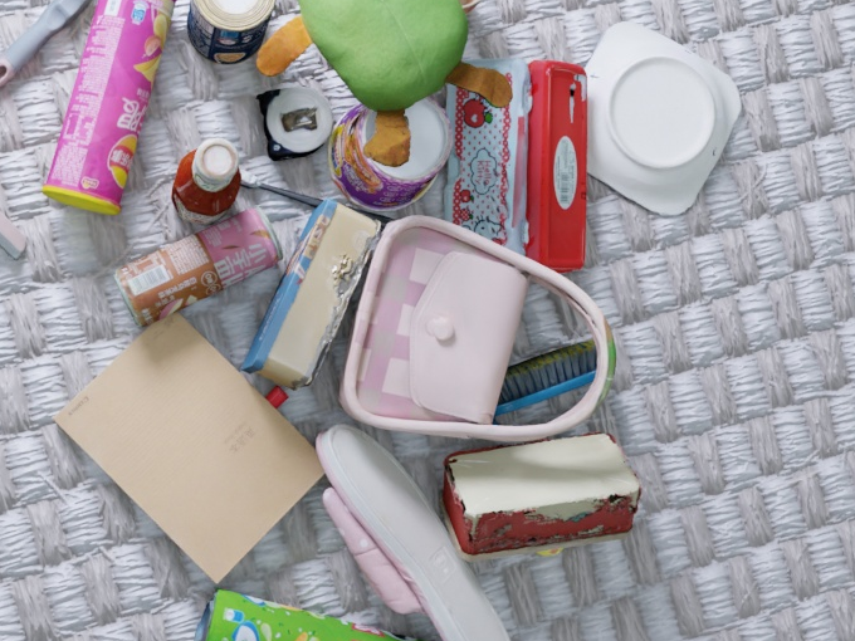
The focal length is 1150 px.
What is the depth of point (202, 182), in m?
0.949
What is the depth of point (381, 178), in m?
1.008
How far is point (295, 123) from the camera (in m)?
1.062
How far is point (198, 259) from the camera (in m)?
1.018
